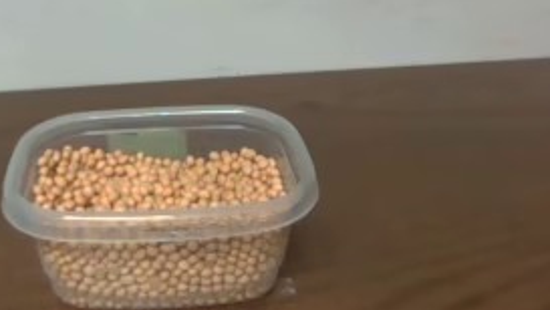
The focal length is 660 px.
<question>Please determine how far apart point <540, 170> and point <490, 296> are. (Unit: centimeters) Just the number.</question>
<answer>15.7</answer>
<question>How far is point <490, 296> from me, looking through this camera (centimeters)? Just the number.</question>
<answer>37.4</answer>
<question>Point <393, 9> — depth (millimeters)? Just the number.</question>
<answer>637</answer>
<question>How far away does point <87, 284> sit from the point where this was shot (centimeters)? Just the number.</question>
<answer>32.1</answer>
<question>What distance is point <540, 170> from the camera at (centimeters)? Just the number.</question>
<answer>49.8</answer>
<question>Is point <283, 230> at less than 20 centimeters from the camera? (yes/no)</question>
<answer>no</answer>
